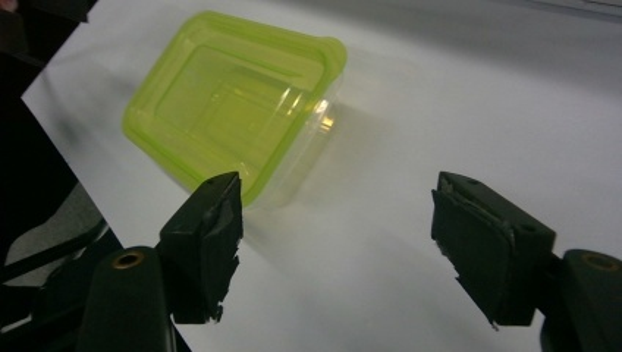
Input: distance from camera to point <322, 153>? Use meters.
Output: about 0.212 m
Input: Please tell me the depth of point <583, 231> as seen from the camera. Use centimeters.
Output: about 14.2 cm
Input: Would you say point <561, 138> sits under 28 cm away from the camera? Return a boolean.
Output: true
